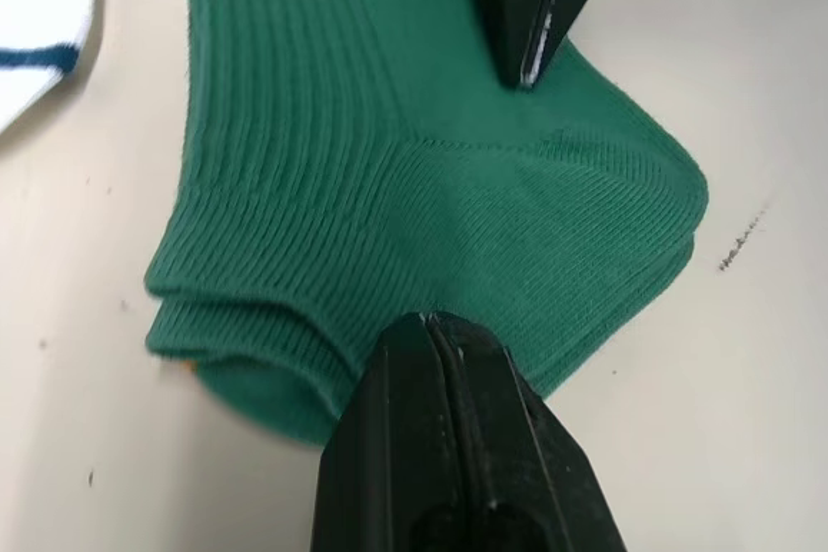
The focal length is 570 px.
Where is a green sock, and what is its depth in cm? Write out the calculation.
Position in the image: (369, 183)
Opposite edges: (179, 198), (705, 190)
Size in the image = sqrt((705 - 179)**2 + (198 - 190)**2) = 526 px
Actual size ~ 10.2 cm
Depth = focal length * actual size / size in the image = 570 * 10.2 / 526 = 11.1 cm
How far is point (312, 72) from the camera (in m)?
0.116
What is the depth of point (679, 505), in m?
0.102
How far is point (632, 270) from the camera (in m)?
0.105
